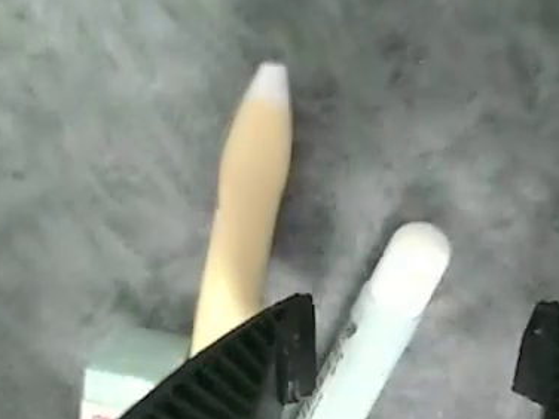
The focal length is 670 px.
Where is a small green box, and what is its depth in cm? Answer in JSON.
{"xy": [124, 388], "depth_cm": 12.4}
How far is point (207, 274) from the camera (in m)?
0.124
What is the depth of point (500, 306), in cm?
13.2
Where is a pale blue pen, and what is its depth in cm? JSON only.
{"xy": [362, 345], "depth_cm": 12.4}
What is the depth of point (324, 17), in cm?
11.3
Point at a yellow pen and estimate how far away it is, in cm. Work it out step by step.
Pixel: (243, 211)
Edges: (216, 206), (276, 216)
Apparent size = sqrt((276 - 216)^2 + (216 - 206)^2) = 61 px
Actual size ≈ 1.1 cm
Distance from the camera = focal length * actual size / apparent size = 670 * 1.1 / 61 = 12.1 cm
